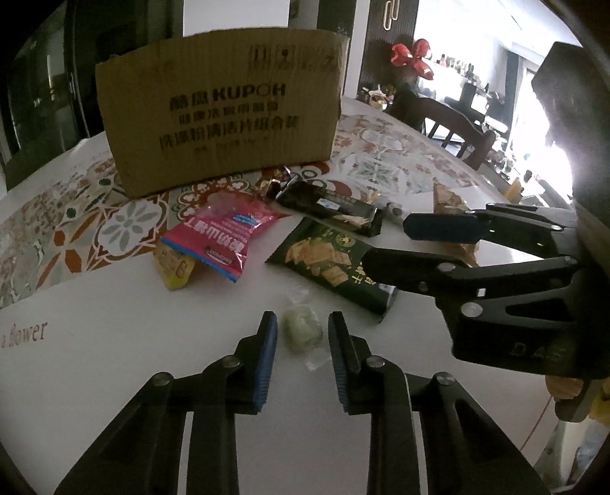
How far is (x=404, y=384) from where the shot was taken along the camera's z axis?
0.061 m

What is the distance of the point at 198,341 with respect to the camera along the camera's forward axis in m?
0.118

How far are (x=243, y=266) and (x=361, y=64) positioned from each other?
2.724m

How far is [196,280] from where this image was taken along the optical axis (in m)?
0.144

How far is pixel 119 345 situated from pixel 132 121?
0.177 m

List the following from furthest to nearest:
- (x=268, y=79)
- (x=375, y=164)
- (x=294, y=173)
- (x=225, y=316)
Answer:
(x=375, y=164) > (x=294, y=173) > (x=268, y=79) > (x=225, y=316)

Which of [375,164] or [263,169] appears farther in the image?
[375,164]

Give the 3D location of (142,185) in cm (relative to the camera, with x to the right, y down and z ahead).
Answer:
(-15.9, -7.3, 18.5)

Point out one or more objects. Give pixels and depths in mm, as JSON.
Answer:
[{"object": "dark green cracker packet", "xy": [331, 262], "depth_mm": 147}, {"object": "cardboard box", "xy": [221, 118], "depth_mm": 171}, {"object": "black bar wrapper", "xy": [331, 207], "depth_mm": 185}, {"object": "pink packet", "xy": [221, 236], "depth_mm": 140}, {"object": "pale green wrapped sweet", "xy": [302, 332], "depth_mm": 119}]

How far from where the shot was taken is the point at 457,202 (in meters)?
0.170

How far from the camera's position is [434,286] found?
8.2 cm

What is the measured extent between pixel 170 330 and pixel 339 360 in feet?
0.327

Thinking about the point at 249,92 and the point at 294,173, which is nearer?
the point at 249,92

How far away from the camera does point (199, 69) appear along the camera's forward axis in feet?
0.417

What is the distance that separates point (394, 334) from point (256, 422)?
0.306 feet

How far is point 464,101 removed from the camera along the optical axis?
2263mm

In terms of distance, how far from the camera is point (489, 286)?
0.062 m

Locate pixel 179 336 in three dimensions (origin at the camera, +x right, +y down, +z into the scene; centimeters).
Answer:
(-7.2, 4.5, 11.8)
